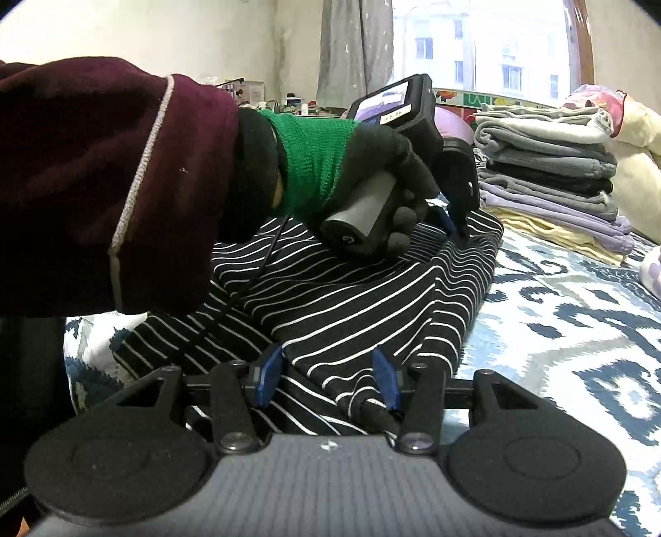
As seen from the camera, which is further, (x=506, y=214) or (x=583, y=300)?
(x=506, y=214)

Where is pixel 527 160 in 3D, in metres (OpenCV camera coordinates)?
(0.303, -0.180, 0.367)

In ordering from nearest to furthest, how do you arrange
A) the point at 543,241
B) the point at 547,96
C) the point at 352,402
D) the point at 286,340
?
the point at 352,402, the point at 286,340, the point at 543,241, the point at 547,96

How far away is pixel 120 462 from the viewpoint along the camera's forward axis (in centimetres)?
4.1

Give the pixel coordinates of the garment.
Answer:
[364, 306]

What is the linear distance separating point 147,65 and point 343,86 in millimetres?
1237

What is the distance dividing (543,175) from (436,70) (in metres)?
1.56

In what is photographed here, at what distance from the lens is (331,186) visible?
0.583 ft

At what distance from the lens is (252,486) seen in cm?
4.3

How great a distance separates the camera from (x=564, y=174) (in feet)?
1.10

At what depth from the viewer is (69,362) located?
0.532 ft

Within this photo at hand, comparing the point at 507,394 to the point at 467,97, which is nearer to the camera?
the point at 507,394

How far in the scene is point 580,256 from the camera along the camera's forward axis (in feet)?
1.04

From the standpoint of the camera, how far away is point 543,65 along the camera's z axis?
105.4cm

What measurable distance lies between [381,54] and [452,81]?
1.521 feet

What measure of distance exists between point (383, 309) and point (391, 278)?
0.03 metres

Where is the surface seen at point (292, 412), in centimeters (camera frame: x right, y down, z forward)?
(-1.5, 5.9, 12.6)

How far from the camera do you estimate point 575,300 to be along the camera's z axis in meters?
0.22
